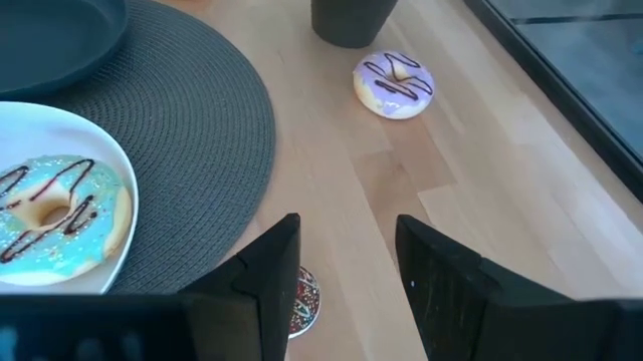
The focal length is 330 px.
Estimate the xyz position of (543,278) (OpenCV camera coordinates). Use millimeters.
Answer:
(183, 81, 265)

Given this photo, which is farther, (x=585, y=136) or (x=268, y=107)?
(x=585, y=136)

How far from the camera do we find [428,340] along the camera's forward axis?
3.23 inches

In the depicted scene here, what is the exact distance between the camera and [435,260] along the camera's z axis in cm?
7.7

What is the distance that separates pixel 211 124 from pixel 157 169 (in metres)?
0.061

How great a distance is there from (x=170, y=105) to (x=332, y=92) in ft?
0.511

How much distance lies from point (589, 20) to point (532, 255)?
2978mm

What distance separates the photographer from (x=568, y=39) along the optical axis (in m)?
2.139

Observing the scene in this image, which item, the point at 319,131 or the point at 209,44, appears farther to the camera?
the point at 209,44

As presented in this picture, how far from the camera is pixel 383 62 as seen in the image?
331mm

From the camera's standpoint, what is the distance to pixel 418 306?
0.286 feet

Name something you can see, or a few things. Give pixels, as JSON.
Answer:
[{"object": "tiny sprinkled donut", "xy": [300, 298]}]

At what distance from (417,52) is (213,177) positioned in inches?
11.57

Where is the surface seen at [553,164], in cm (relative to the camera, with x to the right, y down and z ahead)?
(24.2, -1.6, 33.7)

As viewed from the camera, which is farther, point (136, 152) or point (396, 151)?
point (396, 151)

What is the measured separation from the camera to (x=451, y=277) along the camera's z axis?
0.228 feet

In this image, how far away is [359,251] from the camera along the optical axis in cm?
25.1

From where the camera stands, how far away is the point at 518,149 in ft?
1.116
